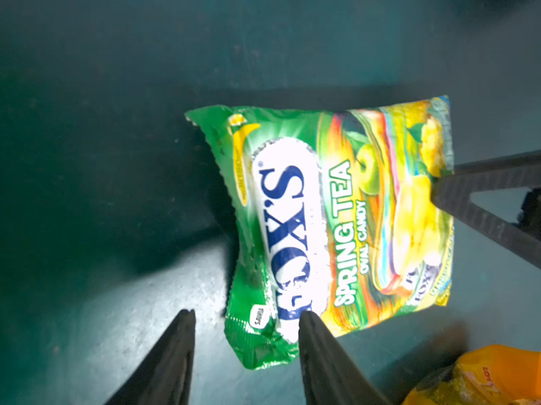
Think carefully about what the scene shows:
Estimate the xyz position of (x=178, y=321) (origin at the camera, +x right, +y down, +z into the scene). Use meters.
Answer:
(-0.035, 0.042, 0.082)

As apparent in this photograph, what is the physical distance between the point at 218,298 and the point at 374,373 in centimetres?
14.7

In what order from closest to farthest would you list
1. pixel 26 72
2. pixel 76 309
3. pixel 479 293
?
pixel 26 72 < pixel 76 309 < pixel 479 293

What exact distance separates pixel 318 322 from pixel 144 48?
0.12 meters

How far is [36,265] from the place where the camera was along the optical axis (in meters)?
0.09

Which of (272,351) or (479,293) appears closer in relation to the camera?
(272,351)

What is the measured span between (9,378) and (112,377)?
4.1 cm

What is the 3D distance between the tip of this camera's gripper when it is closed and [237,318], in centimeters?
1.6

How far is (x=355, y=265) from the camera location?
11.4 cm

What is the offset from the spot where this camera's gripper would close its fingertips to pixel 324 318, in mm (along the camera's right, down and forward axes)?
(34, 2, 15)

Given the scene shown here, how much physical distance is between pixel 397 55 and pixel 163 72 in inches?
5.43

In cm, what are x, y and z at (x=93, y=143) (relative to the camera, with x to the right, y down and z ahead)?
(-7.5, -2.3, 8.9)

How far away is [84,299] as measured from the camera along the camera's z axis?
0.10 meters

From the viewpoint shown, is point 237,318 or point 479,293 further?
point 479,293

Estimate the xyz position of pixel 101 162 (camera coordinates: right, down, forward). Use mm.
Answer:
(-73, -16, 91)

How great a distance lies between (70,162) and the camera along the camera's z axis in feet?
0.28

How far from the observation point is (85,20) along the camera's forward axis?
0.266ft

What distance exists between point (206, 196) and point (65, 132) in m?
0.06

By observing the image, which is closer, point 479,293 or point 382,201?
point 382,201

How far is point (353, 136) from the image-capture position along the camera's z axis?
107 mm

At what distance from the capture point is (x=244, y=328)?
0.11 metres

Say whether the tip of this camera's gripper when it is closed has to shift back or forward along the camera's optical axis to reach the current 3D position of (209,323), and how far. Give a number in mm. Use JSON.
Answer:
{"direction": "forward", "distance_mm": 29}

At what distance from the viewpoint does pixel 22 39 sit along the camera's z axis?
0.07 meters

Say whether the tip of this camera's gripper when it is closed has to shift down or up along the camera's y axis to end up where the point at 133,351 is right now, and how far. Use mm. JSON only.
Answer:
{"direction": "down", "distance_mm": 22}

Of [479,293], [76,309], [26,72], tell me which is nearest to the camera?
[26,72]

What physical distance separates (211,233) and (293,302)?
0.166 ft

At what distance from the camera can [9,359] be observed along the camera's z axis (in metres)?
0.09
